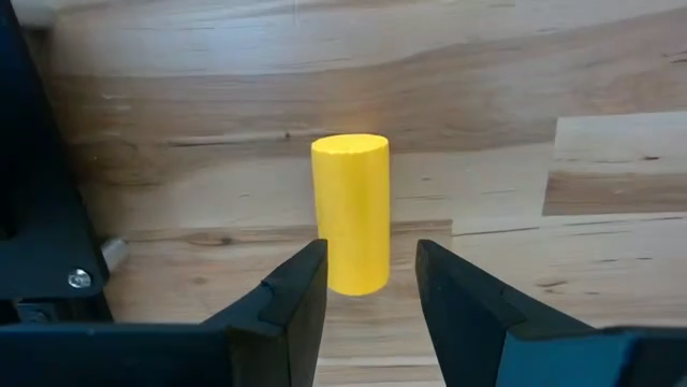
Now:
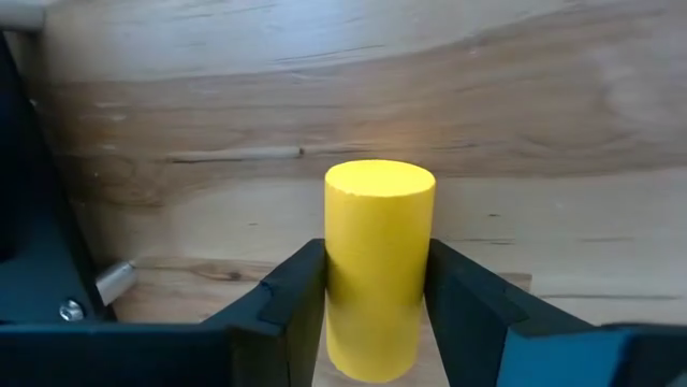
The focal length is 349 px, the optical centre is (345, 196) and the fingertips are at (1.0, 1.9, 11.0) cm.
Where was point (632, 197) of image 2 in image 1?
[513, 162]
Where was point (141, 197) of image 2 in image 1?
[140, 177]
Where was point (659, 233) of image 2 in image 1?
[530, 185]
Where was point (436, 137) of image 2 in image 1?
[388, 124]
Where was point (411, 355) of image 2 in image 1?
[385, 269]
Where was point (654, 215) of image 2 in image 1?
[526, 173]
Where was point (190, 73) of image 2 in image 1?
[196, 73]
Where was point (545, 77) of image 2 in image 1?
[458, 85]
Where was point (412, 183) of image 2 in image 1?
[375, 142]
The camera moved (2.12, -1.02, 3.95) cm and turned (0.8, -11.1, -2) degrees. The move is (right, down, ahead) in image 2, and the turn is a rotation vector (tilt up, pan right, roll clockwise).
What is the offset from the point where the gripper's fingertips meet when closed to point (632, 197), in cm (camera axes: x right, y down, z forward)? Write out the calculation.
Same point in image 1: (513, 162)
Lens distortion: small, but the shift is too small to rely on once the turn is undone
Depth by eye ~ 10.1 cm
Right of the camera = (x - centre x) * depth / focal length = (632 - 345) * 10.1 / 349 = 8.3 cm
Down from the camera = (y - centre y) * depth / focal length = (197 - 196) * 10.1 / 349 = 0.0 cm
Offset = (right, down, depth) - fingertips = (8.3, 0.0, 10.1) - (1.0, 1.9, 11.0) = (7.3, -1.9, -0.9) cm
Would closing now pinch that exact spot? no
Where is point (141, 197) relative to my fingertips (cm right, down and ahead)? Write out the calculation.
Same point in image 1: (140, 177)
Lens distortion: small
Without the rotation = (140, 177) rotated by (-0.8, 11.1, 2) degrees = (223, 178)
Parallax in x = 223 - 141 = 82 px
Pixels from centre = 223 - 345 = -122 px
Depth = (focal length * move right - pixels from centre * move ahead) / parallax = (349 * 2.12 - (-122) * 3.95) / 82 = (739.88 - (-481.9)) / 82 = 1221.78 / 82 = 14.9 cm
Right of the camera = (x - centre x) * depth / focal length = (141 - 345) * 14.9 / 349 = -8.7 cm
Down from the camera = (y - centre y) * depth / focal length = (197 - 196) * 14.9 / 349 = 0.0 cm
Offset = (right, down, depth) - fingertips = (-8.7, 0.0, 14.9) - (1.0, 1.9, 11.0) = (-9.7, -1.9, 3.9) cm
Would closing now pinch that exact spot? no
